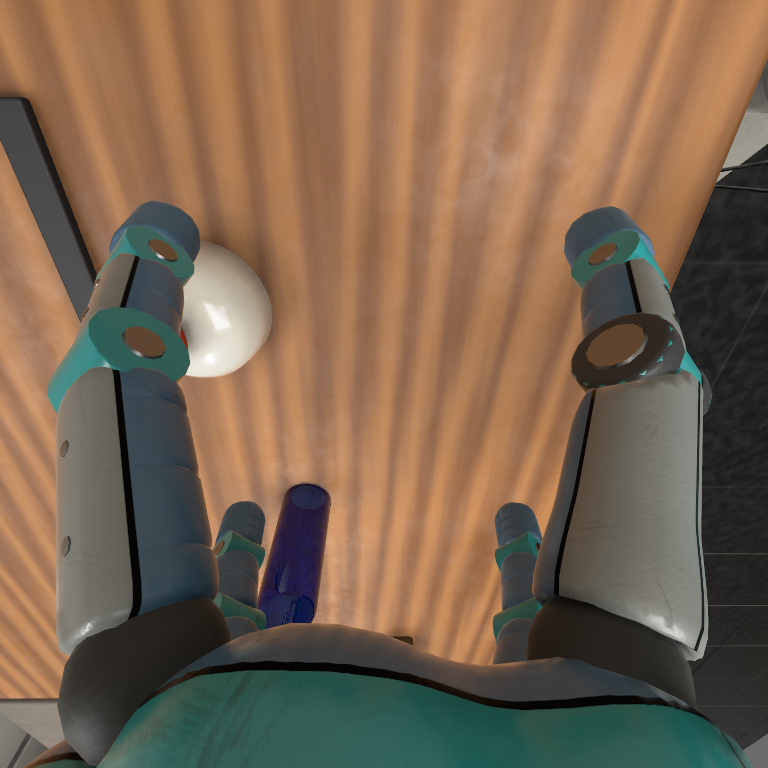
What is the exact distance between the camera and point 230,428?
494mm

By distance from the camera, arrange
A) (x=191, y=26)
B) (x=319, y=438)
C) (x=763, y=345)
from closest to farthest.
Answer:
(x=191, y=26)
(x=319, y=438)
(x=763, y=345)

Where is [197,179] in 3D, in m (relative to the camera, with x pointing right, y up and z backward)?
(-0.162, 0.177, -0.343)

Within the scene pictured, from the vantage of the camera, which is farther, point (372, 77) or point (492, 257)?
point (492, 257)

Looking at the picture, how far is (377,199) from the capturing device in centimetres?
35.3

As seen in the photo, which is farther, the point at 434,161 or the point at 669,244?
the point at 669,244

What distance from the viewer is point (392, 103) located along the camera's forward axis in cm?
31.5

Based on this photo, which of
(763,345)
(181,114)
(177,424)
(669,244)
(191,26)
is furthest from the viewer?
(763,345)

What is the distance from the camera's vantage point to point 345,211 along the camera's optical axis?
14.11 inches

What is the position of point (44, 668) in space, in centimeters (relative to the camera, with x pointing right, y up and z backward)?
(-72.6, -60.8, -84.8)

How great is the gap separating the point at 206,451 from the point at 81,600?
1.701 feet

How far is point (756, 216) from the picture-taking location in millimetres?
1163

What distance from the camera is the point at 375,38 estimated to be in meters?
0.29

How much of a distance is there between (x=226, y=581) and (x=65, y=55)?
0.40 metres

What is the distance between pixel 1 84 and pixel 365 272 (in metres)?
0.32

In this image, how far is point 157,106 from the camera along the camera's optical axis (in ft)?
1.03

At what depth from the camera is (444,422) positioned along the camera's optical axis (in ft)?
1.61

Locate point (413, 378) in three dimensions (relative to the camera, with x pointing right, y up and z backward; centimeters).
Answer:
(3.4, 0.6, -45.6)

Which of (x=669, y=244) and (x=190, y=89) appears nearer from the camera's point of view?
(x=190, y=89)

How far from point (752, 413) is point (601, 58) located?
1835mm

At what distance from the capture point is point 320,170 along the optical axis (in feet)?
1.12

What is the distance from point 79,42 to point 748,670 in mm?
4408

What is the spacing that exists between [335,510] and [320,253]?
36.9cm
